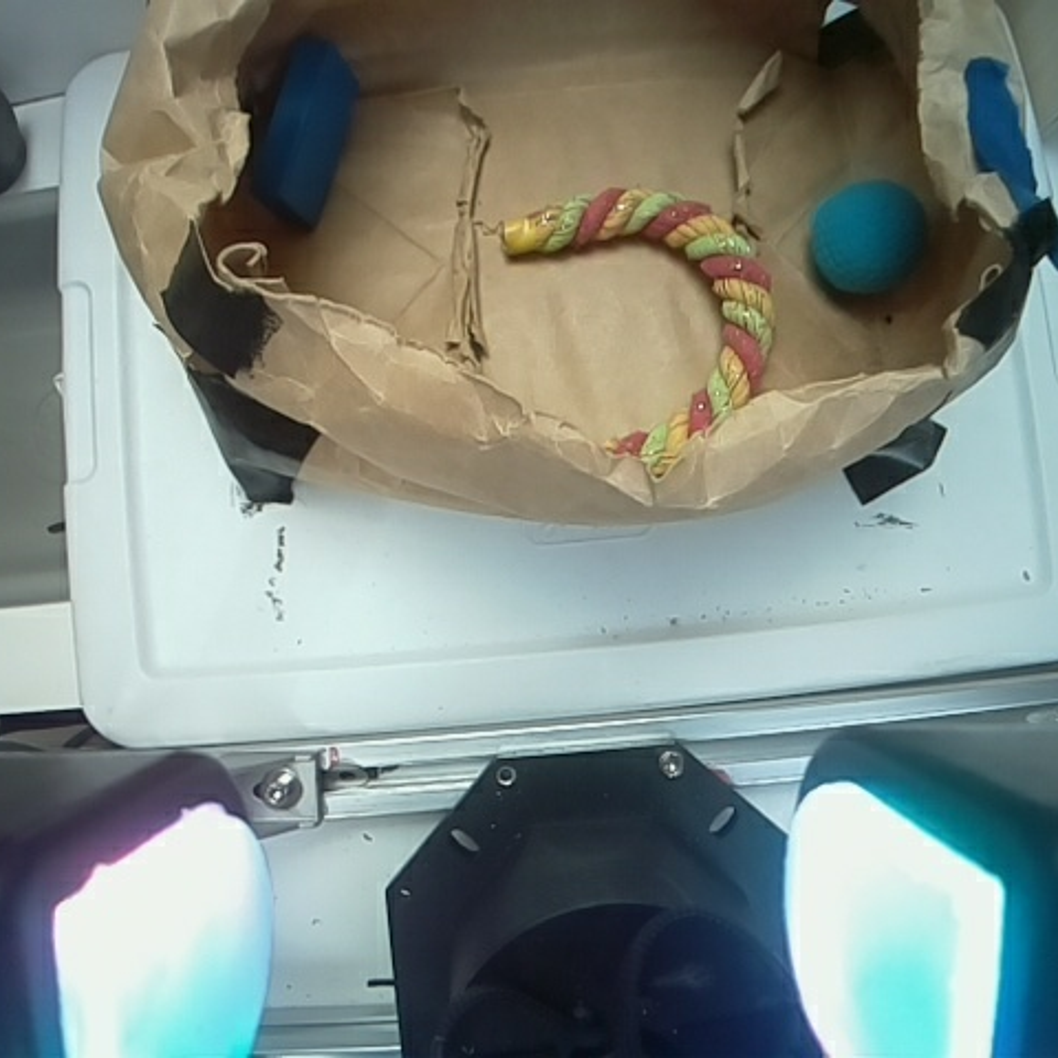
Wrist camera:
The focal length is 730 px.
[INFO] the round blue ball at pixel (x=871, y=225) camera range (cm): 24
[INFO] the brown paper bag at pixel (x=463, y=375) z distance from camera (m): 0.15
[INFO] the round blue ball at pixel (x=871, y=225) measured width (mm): 38
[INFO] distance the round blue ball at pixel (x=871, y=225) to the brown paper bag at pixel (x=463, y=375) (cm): 18
